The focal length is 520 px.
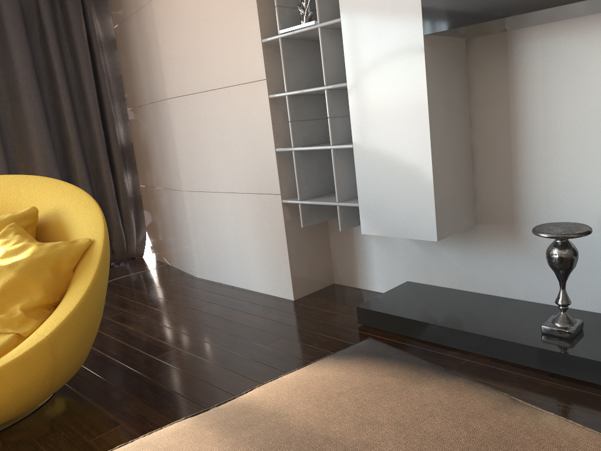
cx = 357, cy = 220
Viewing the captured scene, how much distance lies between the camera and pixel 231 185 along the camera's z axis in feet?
11.6

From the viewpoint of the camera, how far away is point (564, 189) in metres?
2.44

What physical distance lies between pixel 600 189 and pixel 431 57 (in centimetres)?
97

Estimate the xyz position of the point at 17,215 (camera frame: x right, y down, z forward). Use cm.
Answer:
(-162, -2, 247)

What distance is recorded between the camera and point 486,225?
275cm

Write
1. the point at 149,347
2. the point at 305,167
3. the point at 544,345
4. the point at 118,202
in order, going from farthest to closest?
the point at 118,202, the point at 305,167, the point at 149,347, the point at 544,345

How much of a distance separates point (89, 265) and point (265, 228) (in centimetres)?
130

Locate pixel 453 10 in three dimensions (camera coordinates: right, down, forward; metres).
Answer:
(0.41, -0.90, 2.21)

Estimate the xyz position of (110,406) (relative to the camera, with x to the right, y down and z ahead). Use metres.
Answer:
(-1.07, 0.81, 2.24)

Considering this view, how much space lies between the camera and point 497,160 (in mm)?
2627

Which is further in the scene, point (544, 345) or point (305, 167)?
point (305, 167)

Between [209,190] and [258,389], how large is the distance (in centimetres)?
249

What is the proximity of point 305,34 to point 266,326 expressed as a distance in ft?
5.49

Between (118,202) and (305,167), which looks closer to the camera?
(305,167)

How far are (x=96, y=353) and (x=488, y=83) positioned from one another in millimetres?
2524

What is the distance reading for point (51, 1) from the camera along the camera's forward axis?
4135 millimetres

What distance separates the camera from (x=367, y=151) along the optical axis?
2.68 metres

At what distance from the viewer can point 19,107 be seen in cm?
398

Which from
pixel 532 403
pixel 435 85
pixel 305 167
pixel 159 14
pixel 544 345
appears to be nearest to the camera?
pixel 532 403

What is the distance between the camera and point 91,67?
4.33 meters

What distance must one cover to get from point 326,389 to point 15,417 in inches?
58.1

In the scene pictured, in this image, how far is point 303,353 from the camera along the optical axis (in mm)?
2572
